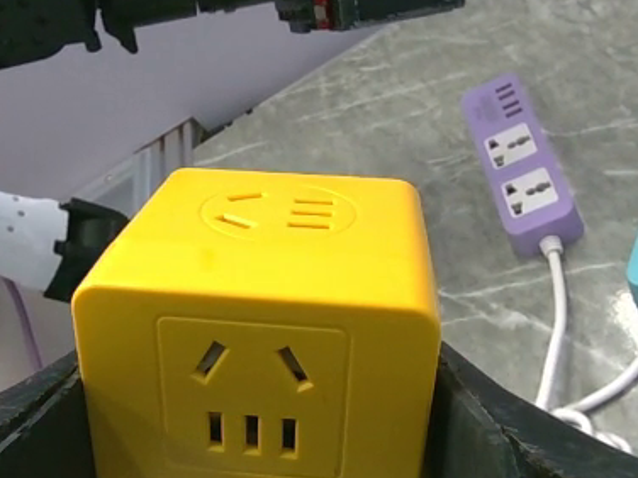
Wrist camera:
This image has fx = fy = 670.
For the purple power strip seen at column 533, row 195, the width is 5.0 centimetres.
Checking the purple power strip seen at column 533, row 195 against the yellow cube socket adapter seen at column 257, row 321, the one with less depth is the yellow cube socket adapter.
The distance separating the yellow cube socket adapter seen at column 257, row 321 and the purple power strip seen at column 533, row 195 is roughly 41.4 centimetres.
